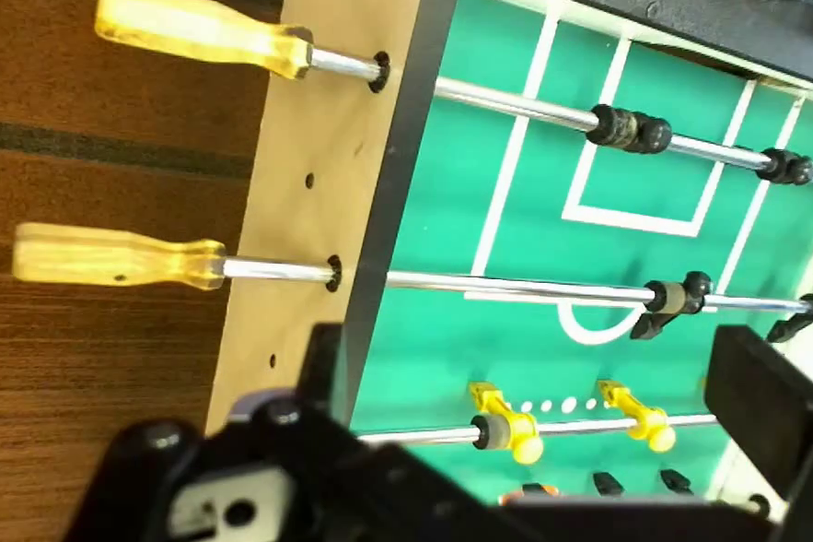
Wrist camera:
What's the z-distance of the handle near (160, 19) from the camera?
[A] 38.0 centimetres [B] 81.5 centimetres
[A]

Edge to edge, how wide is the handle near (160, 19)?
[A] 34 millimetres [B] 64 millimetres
[A]

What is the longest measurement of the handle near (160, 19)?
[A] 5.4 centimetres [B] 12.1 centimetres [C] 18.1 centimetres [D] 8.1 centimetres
[B]

